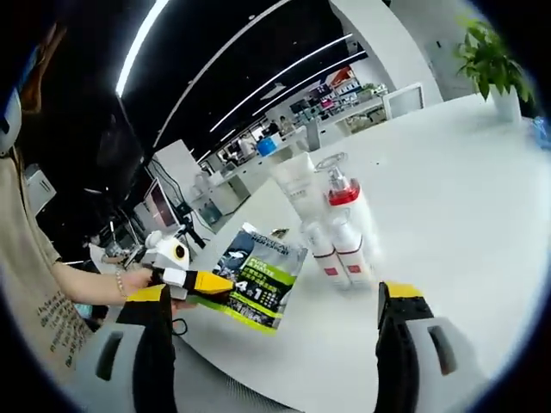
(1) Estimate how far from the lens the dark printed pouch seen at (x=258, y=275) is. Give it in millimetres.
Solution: 211 millimetres
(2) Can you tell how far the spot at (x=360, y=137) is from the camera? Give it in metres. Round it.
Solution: 0.83 metres
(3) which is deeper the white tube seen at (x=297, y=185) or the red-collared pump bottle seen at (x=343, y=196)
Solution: the white tube
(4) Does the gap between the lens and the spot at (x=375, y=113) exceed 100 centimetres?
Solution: yes
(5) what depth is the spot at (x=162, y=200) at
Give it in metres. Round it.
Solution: 0.69 metres
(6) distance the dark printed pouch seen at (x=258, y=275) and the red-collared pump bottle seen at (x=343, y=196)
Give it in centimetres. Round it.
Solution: 14 centimetres
